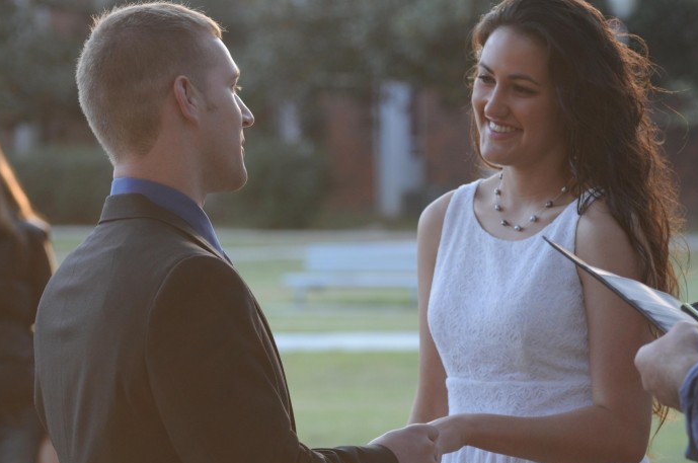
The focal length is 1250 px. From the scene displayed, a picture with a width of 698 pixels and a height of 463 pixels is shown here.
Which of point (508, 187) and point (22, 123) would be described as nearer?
point (508, 187)

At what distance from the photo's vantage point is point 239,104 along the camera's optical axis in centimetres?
248

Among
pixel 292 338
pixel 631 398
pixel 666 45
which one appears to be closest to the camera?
pixel 631 398

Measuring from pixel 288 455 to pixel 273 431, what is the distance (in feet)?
0.18

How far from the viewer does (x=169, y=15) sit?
237cm

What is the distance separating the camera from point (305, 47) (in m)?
30.9

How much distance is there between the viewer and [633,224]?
9.50 ft

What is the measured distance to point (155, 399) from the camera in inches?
85.0

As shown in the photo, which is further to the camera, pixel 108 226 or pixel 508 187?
pixel 508 187

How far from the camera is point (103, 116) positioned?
238cm

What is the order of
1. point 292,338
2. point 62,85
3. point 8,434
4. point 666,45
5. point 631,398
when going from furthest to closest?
point 62,85 → point 666,45 → point 292,338 → point 8,434 → point 631,398

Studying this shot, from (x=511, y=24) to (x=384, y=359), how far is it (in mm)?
9708

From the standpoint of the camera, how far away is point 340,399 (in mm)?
10548

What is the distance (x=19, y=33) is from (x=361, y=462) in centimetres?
3412

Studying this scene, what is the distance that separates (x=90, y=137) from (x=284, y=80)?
10.6 m

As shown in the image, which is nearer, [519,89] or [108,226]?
[108,226]

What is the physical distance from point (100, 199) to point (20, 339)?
94.3 ft

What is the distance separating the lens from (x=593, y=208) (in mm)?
2933

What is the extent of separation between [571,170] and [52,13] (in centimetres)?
3816

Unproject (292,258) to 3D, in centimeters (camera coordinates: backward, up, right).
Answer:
(-2466, -54, -112)

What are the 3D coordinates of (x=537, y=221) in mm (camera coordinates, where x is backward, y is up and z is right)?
(-3073, 25, 462)

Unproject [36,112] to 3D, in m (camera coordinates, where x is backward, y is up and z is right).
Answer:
(-35.97, 3.41, -8.98)

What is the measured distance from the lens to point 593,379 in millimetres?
2847
